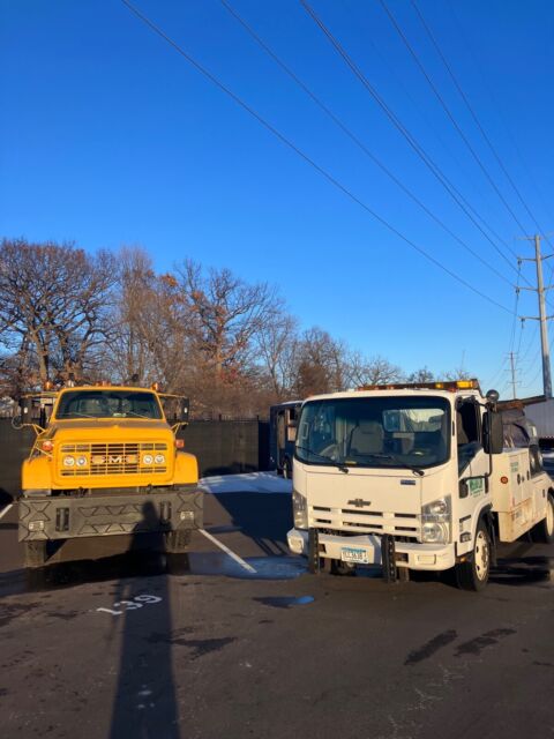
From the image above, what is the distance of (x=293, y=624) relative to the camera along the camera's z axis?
6.28m

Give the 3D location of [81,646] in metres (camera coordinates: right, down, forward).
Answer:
(-1.78, 2.52, 5.72)

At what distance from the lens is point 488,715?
4227 mm

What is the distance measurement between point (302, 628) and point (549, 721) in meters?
2.53

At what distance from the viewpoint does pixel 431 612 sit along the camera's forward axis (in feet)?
21.6

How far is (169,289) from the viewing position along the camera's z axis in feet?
142

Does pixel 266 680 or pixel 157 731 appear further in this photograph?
pixel 266 680

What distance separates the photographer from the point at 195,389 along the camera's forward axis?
35.9 metres

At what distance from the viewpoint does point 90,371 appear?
3759 centimetres

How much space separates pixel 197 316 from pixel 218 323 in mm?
1942

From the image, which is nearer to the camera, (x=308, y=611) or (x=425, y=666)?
(x=425, y=666)

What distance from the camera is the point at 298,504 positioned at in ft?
25.0

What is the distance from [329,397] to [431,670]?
11.7 ft

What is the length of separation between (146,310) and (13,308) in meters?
7.64

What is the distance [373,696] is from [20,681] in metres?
2.72

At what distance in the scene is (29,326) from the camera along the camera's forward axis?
35188mm

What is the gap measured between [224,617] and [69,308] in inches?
1290

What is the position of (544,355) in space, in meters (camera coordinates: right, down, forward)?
(16.24, -0.88, 38.16)

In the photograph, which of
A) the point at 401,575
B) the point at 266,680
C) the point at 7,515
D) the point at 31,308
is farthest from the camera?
the point at 31,308

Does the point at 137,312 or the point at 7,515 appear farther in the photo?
the point at 137,312

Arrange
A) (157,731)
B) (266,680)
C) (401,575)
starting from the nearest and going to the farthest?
1. (157,731)
2. (266,680)
3. (401,575)

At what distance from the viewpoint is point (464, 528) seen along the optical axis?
22.6 feet

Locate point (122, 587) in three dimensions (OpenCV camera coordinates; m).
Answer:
(-1.95, 2.75, 7.95)
